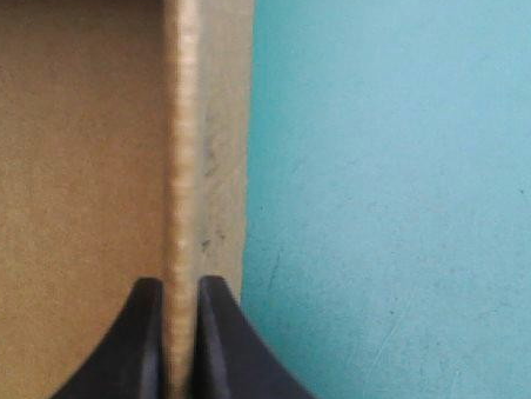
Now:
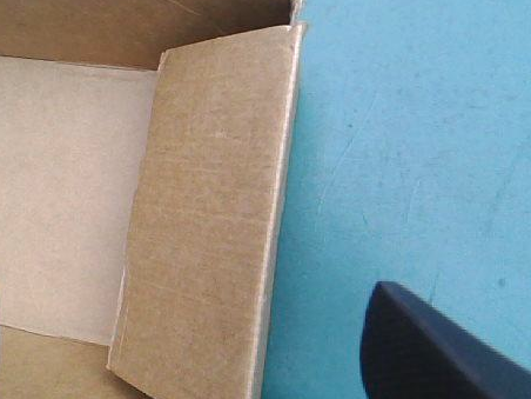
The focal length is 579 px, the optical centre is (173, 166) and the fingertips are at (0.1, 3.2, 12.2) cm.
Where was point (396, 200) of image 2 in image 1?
[437, 389]
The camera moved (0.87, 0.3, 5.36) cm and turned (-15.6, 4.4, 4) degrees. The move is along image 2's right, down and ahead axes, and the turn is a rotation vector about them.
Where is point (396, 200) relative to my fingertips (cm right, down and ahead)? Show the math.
Match in image 1: (437, 389)
Lens distortion: small, but the point shifts too little to triangulate reliably
Depth ≈ 33.2 cm
Right of the camera = (x - centre x) × depth / focal length = (396 - 173) × 33.2 / 579 = 12.8 cm
Down from the camera = (y - centre y) × depth / focal length = (200 - 166) × 33.2 / 579 = 1.9 cm
Offset = (right, down, depth) - fingertips = (12.8, 1.9, 33.2) - (0.1, 3.2, 12.2) = (12.7, -1.3, 21.0) cm
Between the fingers? no
